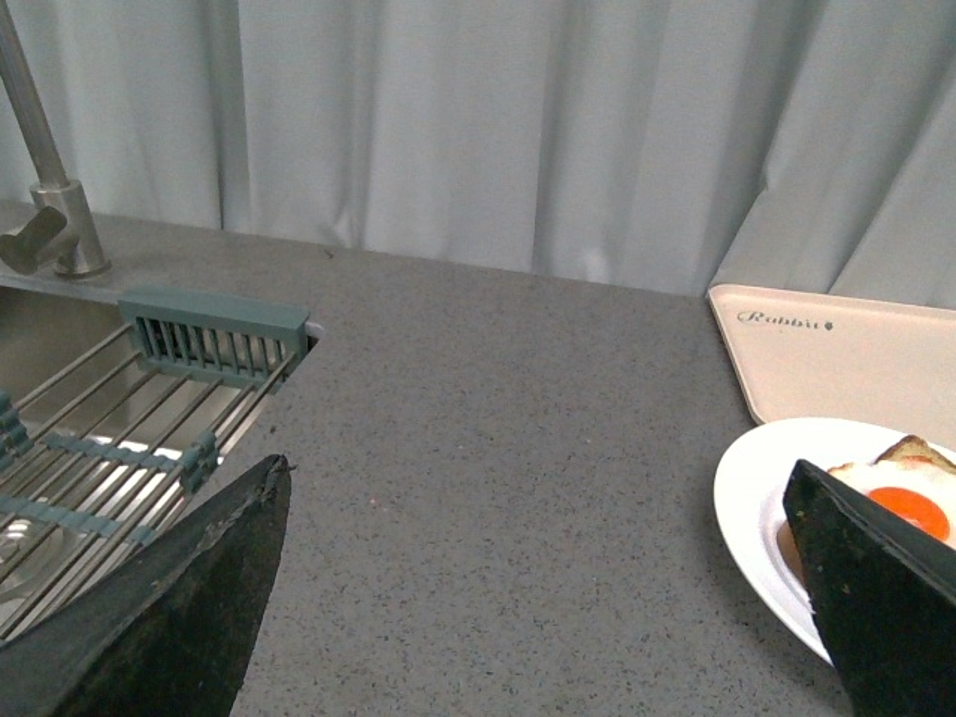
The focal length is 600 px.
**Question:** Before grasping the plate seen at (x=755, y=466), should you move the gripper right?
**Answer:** yes

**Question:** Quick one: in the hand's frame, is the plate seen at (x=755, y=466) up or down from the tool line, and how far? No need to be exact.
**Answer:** The up/down move of the end effector in its own frame that lines it up with the plate seen at (x=755, y=466) is 19 centimeters down.

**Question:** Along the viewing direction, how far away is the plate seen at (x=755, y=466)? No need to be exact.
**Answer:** The plate seen at (x=755, y=466) lies at roughly 40 centimeters from the camera.

